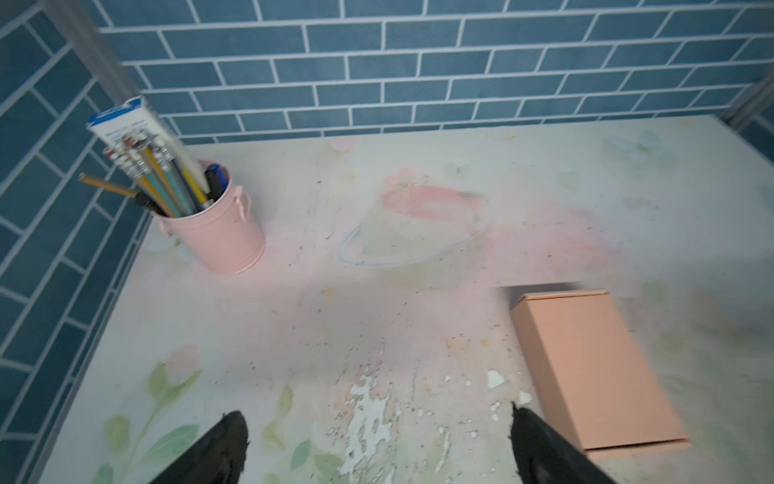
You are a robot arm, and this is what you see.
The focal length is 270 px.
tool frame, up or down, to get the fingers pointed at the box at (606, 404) down
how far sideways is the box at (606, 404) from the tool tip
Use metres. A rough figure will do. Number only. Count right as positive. 0.23
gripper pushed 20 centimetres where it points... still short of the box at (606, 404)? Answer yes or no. no
